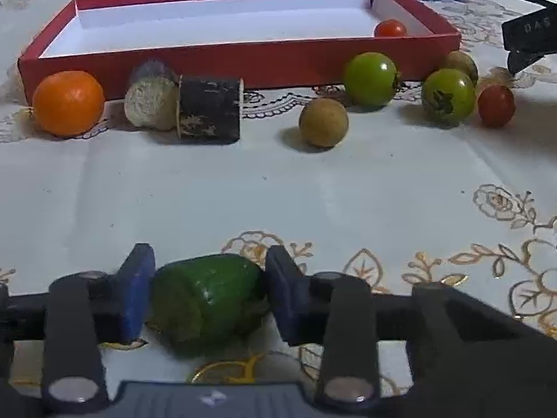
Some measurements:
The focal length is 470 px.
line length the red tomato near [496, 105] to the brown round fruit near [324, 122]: 11 centimeters
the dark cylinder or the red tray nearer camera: the dark cylinder
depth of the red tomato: 24 centimeters
